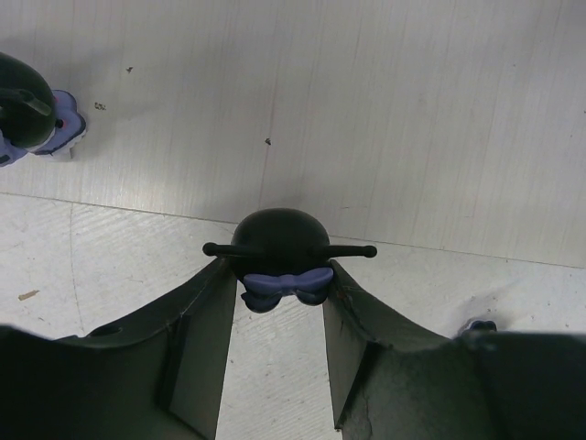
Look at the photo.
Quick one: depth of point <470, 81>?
The depth of point <470, 81> is 0.178 m.
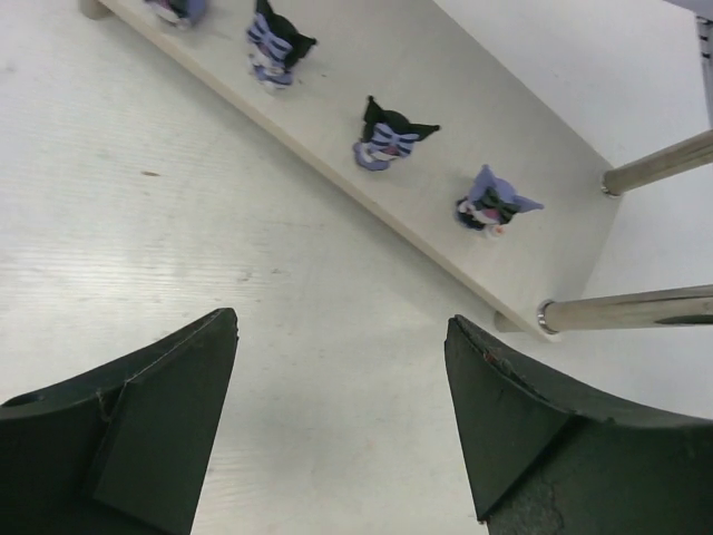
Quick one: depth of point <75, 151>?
The depth of point <75, 151> is 0.335 m.
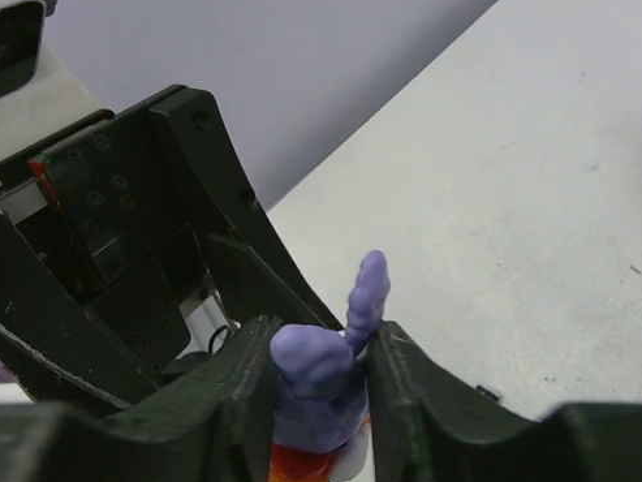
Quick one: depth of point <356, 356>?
The depth of point <356, 356> is 0.123 m.
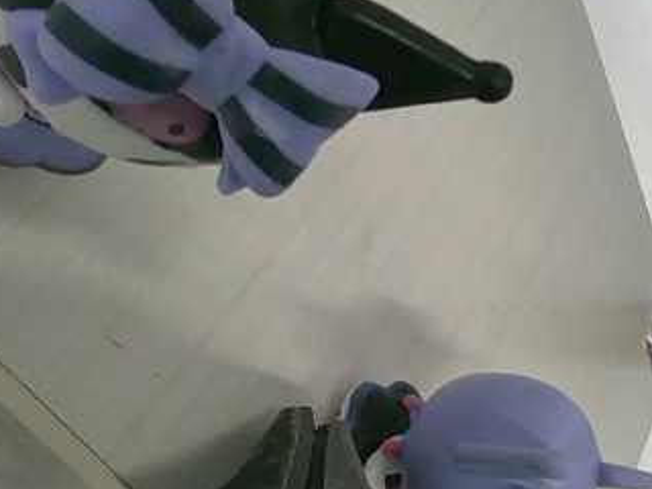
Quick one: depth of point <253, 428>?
The depth of point <253, 428> is 0.147 m.
